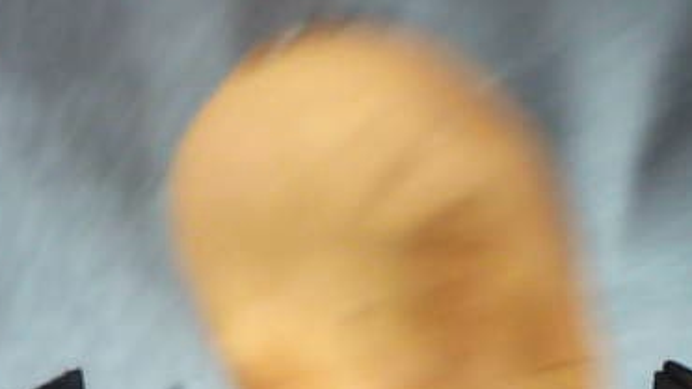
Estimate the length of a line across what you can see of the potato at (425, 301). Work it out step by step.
True span ≈ 5.4 cm
Edges: (228, 367), (574, 252)
Span in the image = √((574 − 228)² + (367 − 252)²) = 365 px
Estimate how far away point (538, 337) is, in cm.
11.7
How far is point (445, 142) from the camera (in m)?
0.12
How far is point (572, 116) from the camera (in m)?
0.16
